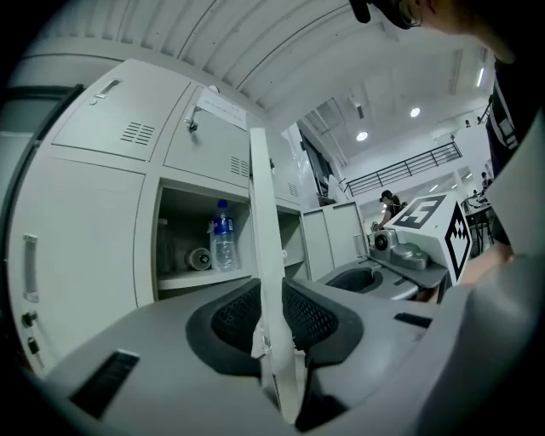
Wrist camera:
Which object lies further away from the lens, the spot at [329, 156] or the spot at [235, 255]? The spot at [329, 156]
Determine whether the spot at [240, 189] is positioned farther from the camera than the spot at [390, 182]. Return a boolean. False
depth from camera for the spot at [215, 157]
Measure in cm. 33.0 cm
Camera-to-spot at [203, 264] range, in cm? 40.6 cm
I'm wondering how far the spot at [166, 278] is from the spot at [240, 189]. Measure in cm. 30.1 cm
